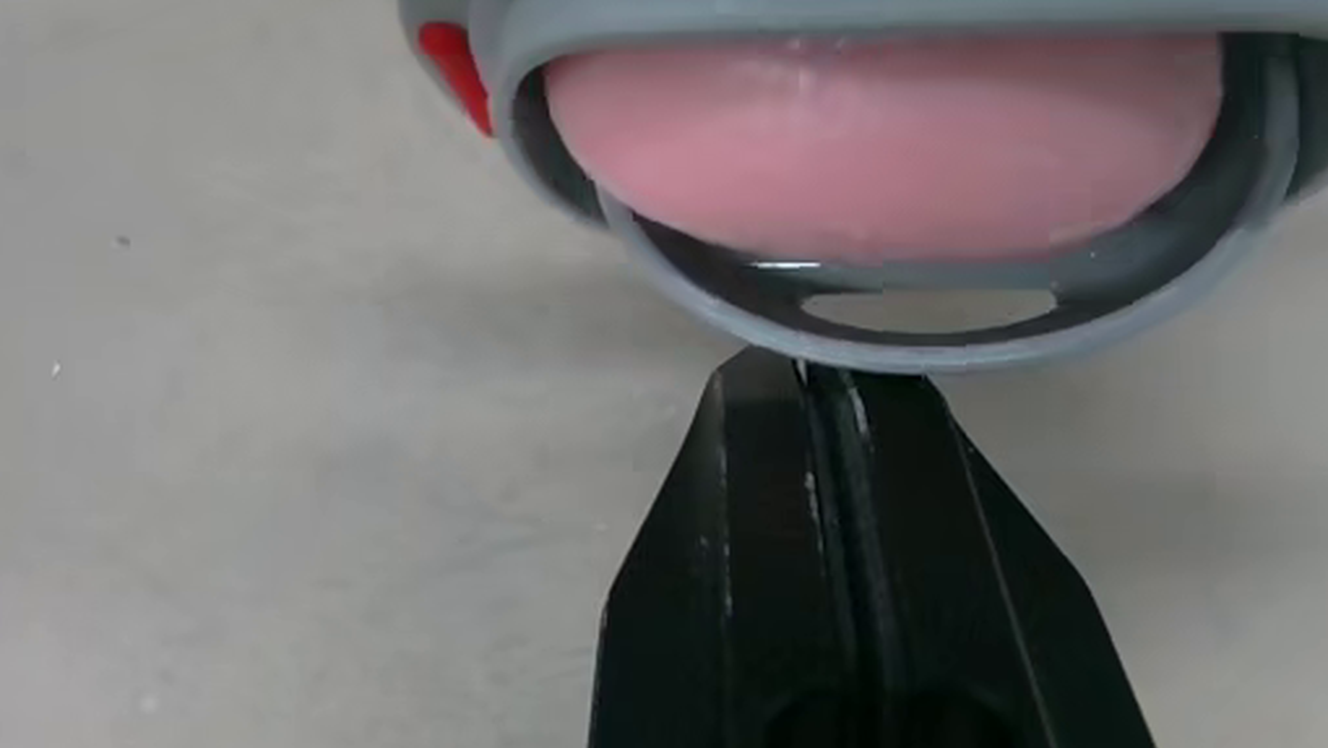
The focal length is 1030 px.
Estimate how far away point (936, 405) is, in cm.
7.7
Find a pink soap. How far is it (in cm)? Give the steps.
Pixel: (928, 147)
Endpoints: (574, 154), (1202, 146)
Size in pixels = sqrt((1202 - 574)**2 + (154 - 146)**2) = 628 px
Actual size ~ 4.2 cm
Depth = focal length * actual size / size in pixels = 1030 * 4.2 / 628 = 6.9 cm
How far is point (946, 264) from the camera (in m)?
0.071
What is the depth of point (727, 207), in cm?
6.9
